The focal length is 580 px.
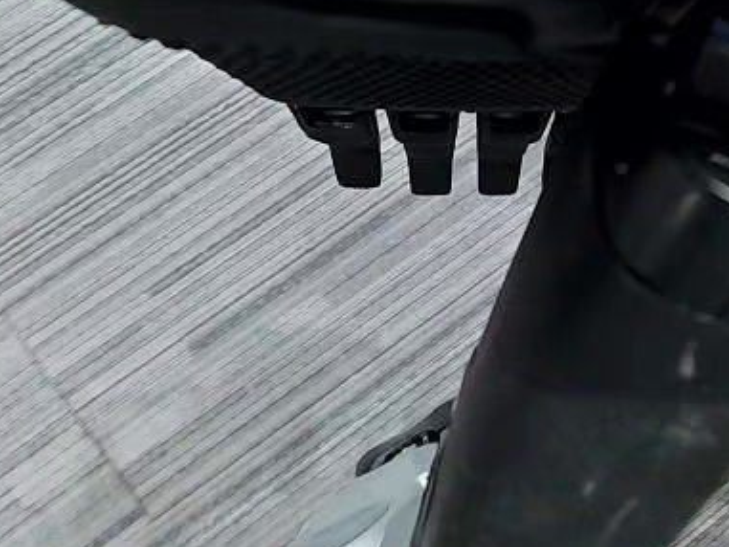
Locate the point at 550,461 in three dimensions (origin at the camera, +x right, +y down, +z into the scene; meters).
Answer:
(0.021, 0.022, 0.064)

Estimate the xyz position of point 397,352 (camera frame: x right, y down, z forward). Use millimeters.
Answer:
(35, 81, 597)

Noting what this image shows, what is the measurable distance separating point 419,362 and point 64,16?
0.525 meters

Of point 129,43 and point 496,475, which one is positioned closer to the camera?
point 496,475

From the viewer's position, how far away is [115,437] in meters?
0.622

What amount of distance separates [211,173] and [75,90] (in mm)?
166

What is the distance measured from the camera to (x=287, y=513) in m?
0.589

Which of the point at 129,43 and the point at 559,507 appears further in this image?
the point at 129,43

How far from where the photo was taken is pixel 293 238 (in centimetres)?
62.7

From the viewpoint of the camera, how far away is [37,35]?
0.697 metres

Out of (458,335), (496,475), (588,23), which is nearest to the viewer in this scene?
(588,23)

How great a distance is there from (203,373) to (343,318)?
146 mm

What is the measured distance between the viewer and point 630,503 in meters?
0.060

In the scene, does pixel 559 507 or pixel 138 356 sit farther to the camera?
pixel 138 356

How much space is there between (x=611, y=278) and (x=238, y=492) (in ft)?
1.988

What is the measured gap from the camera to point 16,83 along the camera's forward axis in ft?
2.267

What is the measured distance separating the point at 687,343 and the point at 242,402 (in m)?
0.595

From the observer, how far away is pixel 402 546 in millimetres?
192

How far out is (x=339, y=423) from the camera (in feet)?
1.951

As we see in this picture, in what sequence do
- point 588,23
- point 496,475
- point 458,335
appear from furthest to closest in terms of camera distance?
point 458,335 > point 496,475 > point 588,23

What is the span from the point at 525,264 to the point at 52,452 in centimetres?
67.0

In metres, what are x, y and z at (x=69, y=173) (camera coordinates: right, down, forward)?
(-0.291, -0.101, 0.668)

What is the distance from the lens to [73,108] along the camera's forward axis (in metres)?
0.679
